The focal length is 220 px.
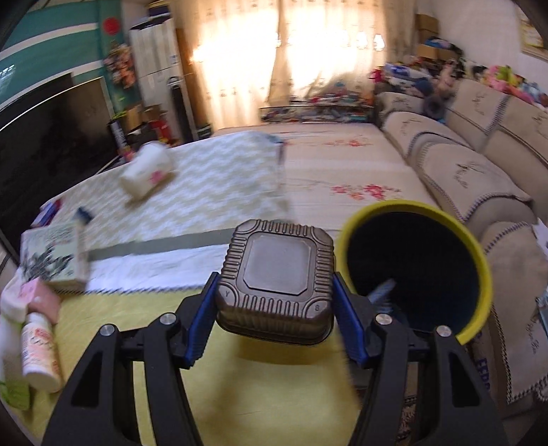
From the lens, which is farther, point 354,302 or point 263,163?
point 263,163

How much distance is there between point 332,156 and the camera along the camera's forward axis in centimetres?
149.6

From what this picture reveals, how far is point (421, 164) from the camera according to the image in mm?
1091

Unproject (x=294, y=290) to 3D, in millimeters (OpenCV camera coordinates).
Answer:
(10, 32, 98)

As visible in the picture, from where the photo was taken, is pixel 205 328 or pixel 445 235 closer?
pixel 205 328

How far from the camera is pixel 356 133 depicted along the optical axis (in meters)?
1.833

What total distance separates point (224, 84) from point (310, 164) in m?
1.825

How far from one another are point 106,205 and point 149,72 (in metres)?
2.416

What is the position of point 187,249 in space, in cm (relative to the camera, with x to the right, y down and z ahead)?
(-9.1, 2.8, 21.6)

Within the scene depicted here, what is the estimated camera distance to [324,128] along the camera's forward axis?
2.000 metres

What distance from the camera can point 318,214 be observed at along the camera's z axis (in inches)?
40.45

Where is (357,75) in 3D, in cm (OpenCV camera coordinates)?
(101.7, -179.6, 205.6)

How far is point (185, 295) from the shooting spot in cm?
17.4

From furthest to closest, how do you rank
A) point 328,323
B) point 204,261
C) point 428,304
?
point 428,304, point 204,261, point 328,323

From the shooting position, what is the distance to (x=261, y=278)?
0.103m

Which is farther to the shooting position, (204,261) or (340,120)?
(340,120)

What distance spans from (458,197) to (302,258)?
1.056 meters

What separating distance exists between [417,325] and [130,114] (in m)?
2.358

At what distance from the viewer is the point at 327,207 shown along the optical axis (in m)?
1.062

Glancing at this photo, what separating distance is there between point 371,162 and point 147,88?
2.426 metres

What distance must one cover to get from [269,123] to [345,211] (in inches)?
68.51

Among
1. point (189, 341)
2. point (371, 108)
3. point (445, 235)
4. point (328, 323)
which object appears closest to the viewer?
point (189, 341)

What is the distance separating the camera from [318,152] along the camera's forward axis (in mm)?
1554
